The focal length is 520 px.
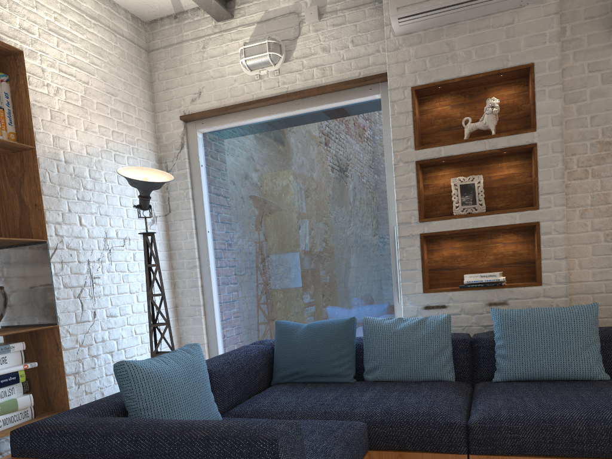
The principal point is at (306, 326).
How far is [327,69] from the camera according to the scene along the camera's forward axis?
3484mm

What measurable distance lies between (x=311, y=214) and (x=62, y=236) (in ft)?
5.39

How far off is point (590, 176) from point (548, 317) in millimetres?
988

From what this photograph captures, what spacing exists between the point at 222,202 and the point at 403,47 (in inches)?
65.1

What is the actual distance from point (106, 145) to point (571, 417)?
3.16 m

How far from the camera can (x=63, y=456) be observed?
1695mm

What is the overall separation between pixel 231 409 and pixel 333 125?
2118 millimetres

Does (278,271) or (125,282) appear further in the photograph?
(278,271)

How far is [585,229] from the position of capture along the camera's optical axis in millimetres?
3088

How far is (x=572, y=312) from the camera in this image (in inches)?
105

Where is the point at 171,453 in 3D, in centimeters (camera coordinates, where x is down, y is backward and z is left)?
(38, -155, 40)

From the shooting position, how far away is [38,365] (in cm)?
255

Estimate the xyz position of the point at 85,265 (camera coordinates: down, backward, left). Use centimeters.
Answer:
(-38, -323, 136)

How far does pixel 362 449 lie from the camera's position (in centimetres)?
223

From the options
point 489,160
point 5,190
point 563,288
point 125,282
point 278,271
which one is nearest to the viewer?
point 5,190

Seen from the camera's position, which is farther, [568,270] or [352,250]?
[352,250]

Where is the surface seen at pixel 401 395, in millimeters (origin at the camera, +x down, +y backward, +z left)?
(350, -2632, -485)

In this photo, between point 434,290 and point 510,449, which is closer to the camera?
point 510,449

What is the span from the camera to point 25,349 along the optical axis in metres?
2.56

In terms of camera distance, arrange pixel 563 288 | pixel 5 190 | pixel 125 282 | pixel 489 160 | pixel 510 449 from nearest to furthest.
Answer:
pixel 510 449, pixel 5 190, pixel 563 288, pixel 489 160, pixel 125 282

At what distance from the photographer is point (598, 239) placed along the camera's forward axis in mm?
3071

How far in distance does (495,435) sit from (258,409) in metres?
1.14

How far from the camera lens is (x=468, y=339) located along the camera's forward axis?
2988 mm
